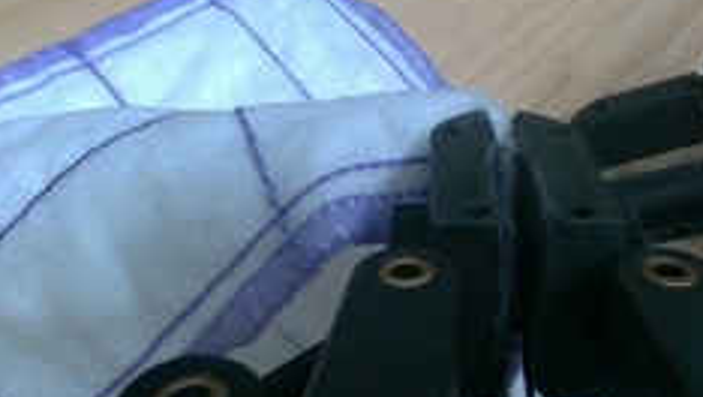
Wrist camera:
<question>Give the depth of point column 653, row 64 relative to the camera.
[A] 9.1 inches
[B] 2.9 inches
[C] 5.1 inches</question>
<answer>A</answer>
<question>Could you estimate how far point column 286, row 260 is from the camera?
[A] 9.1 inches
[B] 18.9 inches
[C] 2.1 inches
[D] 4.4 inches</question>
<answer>D</answer>
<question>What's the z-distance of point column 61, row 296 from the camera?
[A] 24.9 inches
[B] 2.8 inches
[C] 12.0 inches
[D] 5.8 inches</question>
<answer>D</answer>
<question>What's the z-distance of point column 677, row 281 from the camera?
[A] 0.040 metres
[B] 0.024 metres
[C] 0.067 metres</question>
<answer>C</answer>
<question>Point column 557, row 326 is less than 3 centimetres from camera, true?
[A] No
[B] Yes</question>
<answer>A</answer>
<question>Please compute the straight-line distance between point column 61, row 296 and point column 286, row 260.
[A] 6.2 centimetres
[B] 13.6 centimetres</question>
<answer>A</answer>
